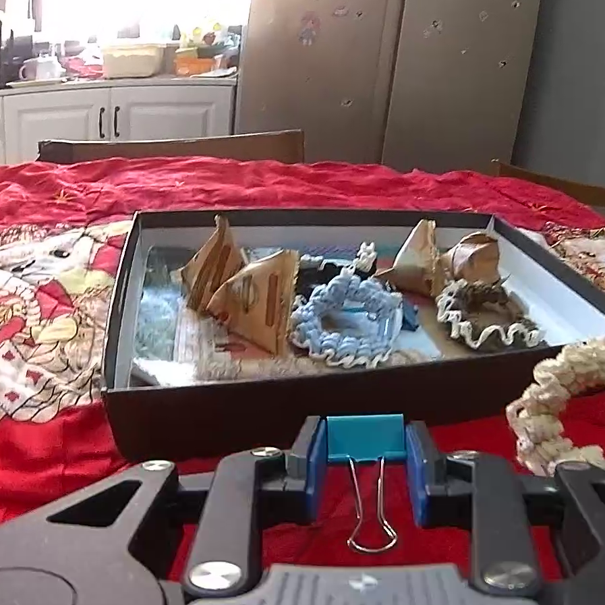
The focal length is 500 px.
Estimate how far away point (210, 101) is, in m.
1.627
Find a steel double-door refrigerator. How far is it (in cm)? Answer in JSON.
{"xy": [391, 25], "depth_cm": 132.2}
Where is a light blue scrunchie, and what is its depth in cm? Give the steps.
Position in the image: (338, 348)
Edge pixels: (304, 301), (393, 341)
Apparent span = √((393 - 304)² + (341 - 301)²) = 98 px
True span ≈ 5.8 cm
Depth = focal length × true span / apparent span = 500 × 5.8 / 98 = 29.6 cm
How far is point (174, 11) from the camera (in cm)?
176.6
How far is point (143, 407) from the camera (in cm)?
18.8
